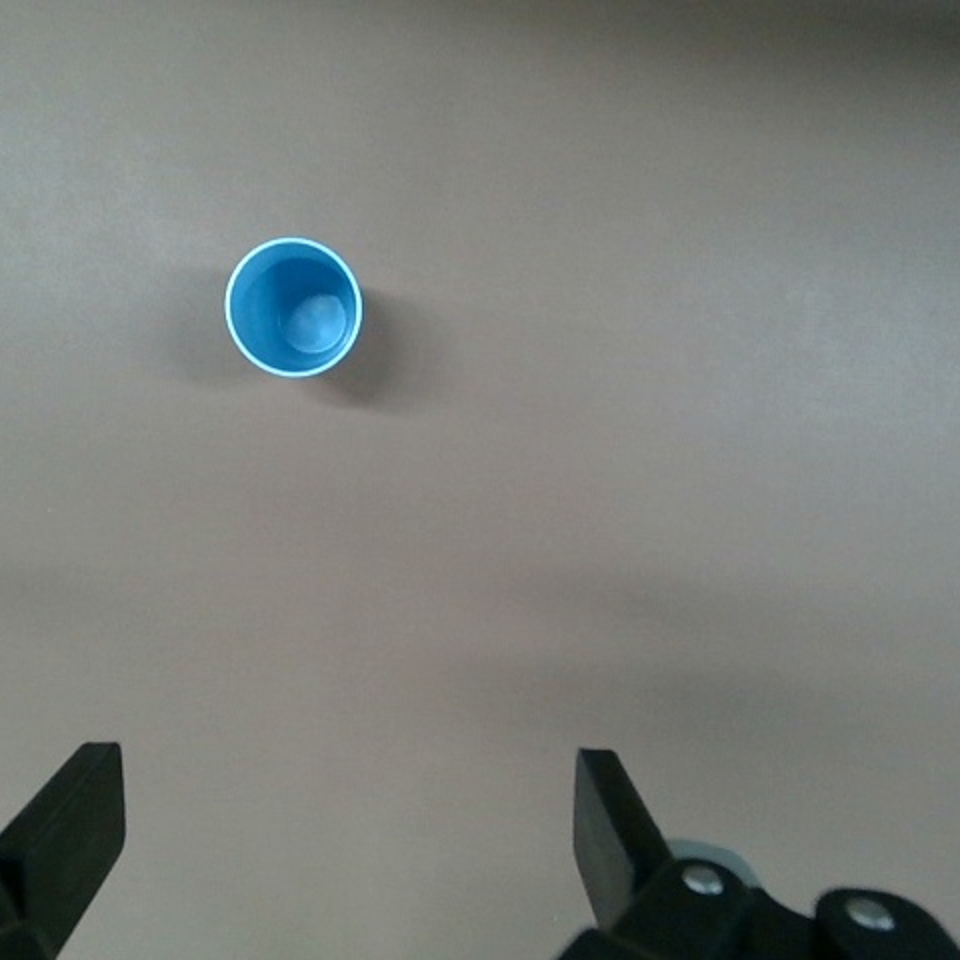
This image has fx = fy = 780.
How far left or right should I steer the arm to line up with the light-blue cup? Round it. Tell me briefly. Maybe 7 cm to the left.
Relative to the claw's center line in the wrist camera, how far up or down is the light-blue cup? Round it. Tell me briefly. 14 cm up in the wrist view.
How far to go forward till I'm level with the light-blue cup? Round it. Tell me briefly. That'd be 40 cm.
